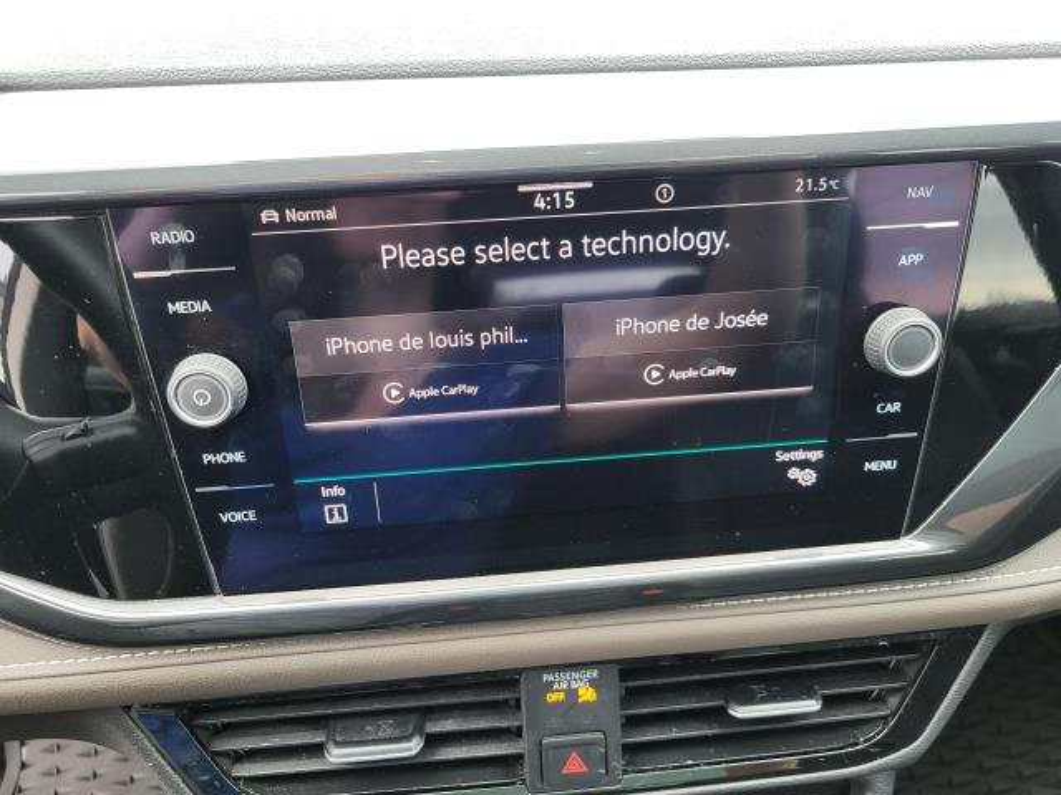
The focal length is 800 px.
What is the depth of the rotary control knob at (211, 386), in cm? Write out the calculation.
Endpoints: (165, 390), (248, 390)
Physical span ≈ 2.4 cm
Span in pixels = 248 - 165 = 83 px
Distance from the camera = focal length * physical span / span in pixels = 800 * 2.4 / 83 = 23.1 cm
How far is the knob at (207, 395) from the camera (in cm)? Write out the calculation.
Endpoints: (165, 390), (248, 390)
Physical span ≈ 2.4 cm
Span in pixels = 248 - 165 = 83 px
Distance from the camera = focal length * physical span / span in pixels = 800 * 2.4 / 83 = 23.1 cm
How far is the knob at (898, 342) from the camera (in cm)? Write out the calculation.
Endpoints: (862, 343), (943, 343)
Physical span ≈ 2.5 cm
Span in pixels = 943 - 862 = 81 px
Distance from the camera = focal length * physical span / span in pixels = 800 * 2.5 / 81 = 24.7 cm
